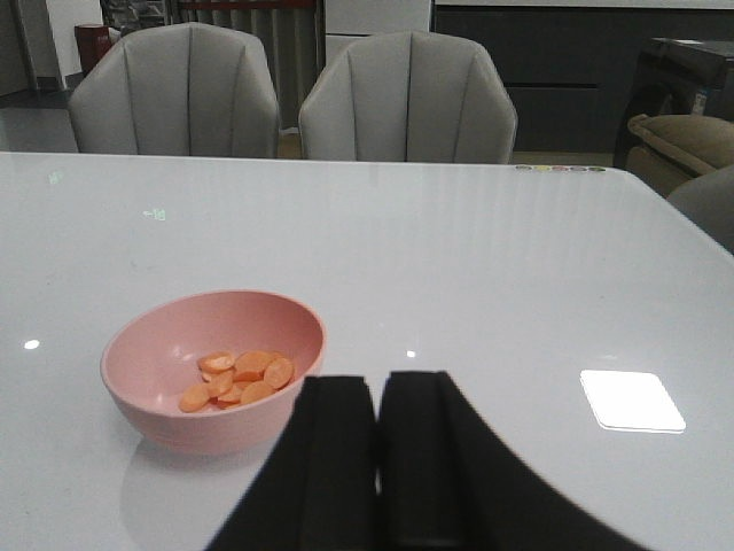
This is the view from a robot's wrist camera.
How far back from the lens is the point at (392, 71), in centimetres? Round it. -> I'd estimate 127 cm.
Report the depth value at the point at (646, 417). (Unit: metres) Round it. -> Roughly 0.38 m from the viewpoint.
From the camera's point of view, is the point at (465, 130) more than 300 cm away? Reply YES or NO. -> NO
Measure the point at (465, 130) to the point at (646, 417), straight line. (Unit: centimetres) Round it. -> 94 cm
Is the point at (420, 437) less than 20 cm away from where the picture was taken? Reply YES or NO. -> YES
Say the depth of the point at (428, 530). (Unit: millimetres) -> Close to 74 mm.
